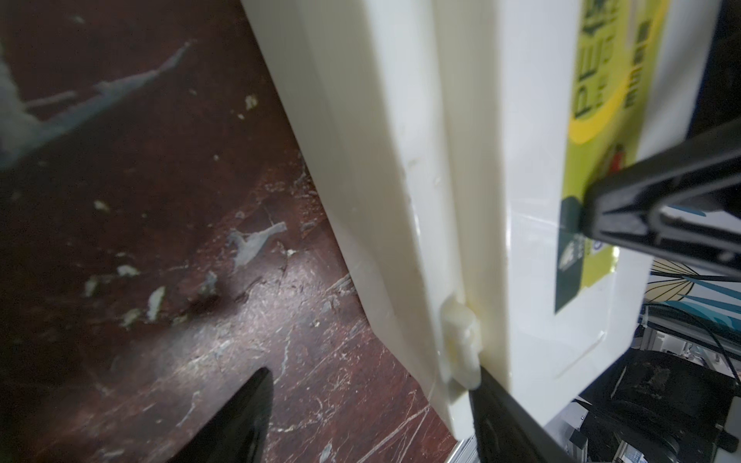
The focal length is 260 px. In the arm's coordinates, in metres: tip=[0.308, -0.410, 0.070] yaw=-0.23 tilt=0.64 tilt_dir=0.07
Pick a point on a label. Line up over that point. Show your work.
Label: pixel (621, 26)
Spot straight below the gripper: (313, 310)
Error right in the picture ≈ 0.040 m
Error up in the picture ≈ 0.100 m
Picture right, in the arm's axes = (cos(yaw), sin(yaw)) = (cos(-0.23), sin(-0.23)) = (0.974, -0.228)
Picture up, in the arm's axes = (-sin(yaw), cos(yaw)) = (0.228, 0.974)
Move = error right × picture right + error up × picture up = 0.040 × (0.974, -0.228) + 0.100 × (0.228, 0.974) = (0.062, 0.088) m
New position = tip + move = (0.308, -0.410) + (0.062, 0.088) = (0.370, -0.322) m
Distance to move = √(0.062² + 0.088²) = 0.108 m
Lined up before the move (within 0.02 m)? 0.108 ≥ 0.02, so no
